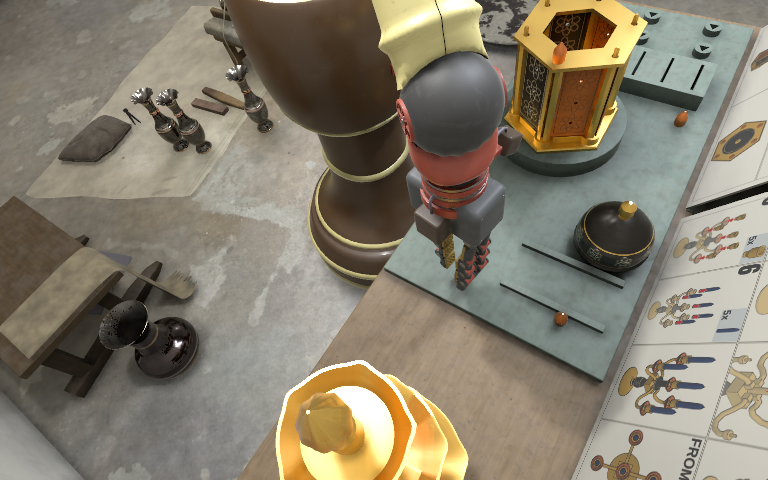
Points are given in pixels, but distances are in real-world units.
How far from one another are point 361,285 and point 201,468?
0.731 m

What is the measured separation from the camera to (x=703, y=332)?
48.7 cm

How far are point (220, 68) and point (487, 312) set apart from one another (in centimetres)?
221.2

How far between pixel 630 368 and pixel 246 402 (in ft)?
4.010

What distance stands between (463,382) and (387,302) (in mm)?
152

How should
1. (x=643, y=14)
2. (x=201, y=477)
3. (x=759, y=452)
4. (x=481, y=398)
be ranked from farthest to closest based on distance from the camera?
1. (x=201, y=477)
2. (x=643, y=14)
3. (x=481, y=398)
4. (x=759, y=452)

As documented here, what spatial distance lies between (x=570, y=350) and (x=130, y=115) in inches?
93.42

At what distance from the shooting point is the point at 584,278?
0.618 m

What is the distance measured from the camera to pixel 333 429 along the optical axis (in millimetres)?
240

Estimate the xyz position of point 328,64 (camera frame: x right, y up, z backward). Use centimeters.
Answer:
(-10.3, 32.5, -85.2)

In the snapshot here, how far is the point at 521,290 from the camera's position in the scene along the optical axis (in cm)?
61.6

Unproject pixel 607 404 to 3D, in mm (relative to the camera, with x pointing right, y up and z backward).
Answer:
(261, -192, -538)

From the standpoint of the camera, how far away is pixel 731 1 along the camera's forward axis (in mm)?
2003

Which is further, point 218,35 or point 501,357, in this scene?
point 218,35

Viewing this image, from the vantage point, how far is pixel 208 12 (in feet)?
8.627

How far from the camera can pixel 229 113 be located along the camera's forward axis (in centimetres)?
216.2

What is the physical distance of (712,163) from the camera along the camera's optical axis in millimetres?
667

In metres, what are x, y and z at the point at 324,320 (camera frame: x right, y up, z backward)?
(-0.201, -0.272, -1.555)

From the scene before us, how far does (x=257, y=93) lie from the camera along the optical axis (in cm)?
220.3

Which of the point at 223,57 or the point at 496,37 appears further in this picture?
the point at 223,57

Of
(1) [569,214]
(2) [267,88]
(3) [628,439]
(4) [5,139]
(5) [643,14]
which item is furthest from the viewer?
(4) [5,139]

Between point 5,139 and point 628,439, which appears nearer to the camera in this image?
point 628,439

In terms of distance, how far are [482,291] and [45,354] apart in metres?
1.342
